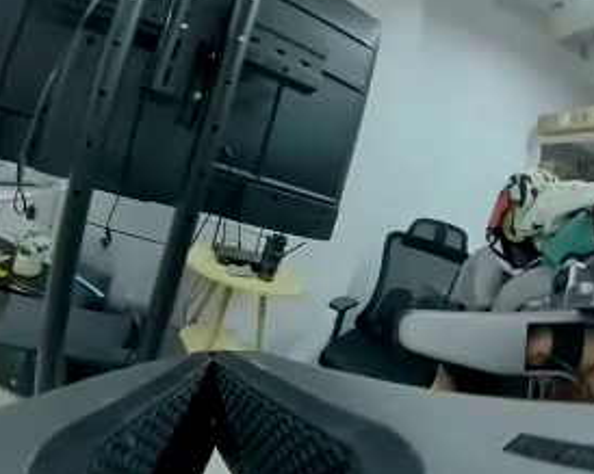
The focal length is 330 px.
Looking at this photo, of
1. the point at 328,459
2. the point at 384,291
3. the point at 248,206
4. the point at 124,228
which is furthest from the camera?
the point at 384,291

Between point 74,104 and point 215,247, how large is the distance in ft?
3.23

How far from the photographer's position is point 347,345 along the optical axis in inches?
67.48

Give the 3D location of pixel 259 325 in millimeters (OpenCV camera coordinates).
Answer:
(-182, 453, 1656)

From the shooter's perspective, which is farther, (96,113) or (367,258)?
(367,258)

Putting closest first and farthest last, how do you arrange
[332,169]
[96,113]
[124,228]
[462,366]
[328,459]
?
[328,459], [462,366], [96,113], [332,169], [124,228]

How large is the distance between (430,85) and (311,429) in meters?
2.29

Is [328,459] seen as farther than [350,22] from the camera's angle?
No

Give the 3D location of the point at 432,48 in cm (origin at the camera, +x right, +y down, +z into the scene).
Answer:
(93.1, -117.9, 191.0)

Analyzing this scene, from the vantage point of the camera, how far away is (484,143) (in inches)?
85.55

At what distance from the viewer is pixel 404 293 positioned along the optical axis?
1908mm

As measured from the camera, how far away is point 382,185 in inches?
77.31

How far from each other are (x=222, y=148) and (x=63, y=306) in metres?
0.49

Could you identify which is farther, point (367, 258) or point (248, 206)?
point (367, 258)

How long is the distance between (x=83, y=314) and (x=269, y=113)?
2.472 ft

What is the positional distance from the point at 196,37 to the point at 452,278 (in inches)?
71.23

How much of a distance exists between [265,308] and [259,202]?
3.072ft

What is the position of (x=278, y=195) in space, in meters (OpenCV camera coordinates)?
(-0.045, -0.104, 0.827)

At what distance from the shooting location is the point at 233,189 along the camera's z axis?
764 mm

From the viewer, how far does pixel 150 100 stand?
0.59m

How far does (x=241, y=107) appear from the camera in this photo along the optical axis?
2.411ft

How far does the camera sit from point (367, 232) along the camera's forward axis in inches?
78.59

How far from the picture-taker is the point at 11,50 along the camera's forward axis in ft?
1.41
